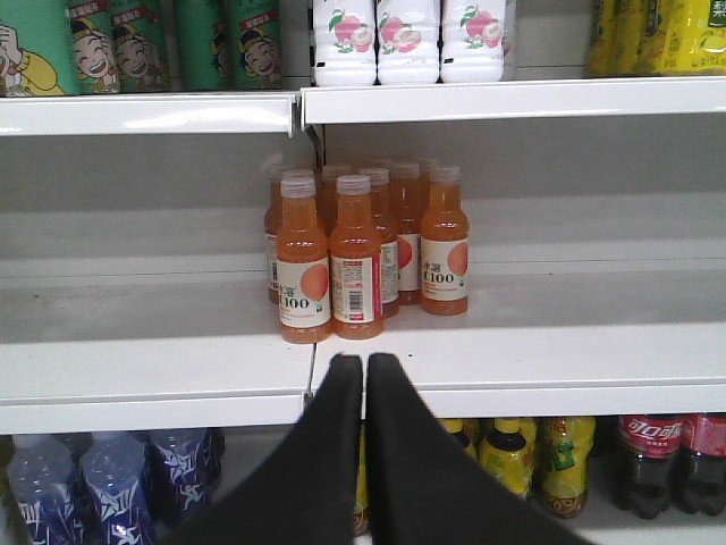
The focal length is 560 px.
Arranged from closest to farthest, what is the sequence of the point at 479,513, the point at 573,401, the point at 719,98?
the point at 479,513
the point at 719,98
the point at 573,401

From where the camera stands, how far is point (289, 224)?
0.649 m

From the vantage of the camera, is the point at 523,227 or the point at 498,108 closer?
the point at 498,108

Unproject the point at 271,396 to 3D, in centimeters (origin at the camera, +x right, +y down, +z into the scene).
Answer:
(-9.0, 14.4, 57.5)

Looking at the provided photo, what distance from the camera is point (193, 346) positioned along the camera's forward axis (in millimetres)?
679

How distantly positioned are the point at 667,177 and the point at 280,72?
594 millimetres

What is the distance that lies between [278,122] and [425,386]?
0.301 meters

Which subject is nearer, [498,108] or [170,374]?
[498,108]

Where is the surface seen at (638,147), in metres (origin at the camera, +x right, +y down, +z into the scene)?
(0.414, -0.162, 0.842)

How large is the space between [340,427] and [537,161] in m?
0.826

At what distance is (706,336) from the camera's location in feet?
2.198

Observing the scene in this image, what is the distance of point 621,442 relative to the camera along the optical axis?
77.8 centimetres

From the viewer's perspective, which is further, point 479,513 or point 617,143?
point 617,143

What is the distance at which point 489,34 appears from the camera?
1.805 ft

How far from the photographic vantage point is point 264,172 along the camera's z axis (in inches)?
33.47

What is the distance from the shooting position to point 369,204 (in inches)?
26.00

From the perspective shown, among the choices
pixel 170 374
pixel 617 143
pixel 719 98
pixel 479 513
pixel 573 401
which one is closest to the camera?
pixel 479 513

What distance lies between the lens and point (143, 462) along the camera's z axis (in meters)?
0.707

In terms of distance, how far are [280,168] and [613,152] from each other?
500 mm

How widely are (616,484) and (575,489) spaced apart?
0.084 meters

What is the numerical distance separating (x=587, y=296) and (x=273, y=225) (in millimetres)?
451

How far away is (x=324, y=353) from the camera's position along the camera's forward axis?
25.73 inches

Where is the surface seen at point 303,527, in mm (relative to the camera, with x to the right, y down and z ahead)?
(-6, 29, 60)
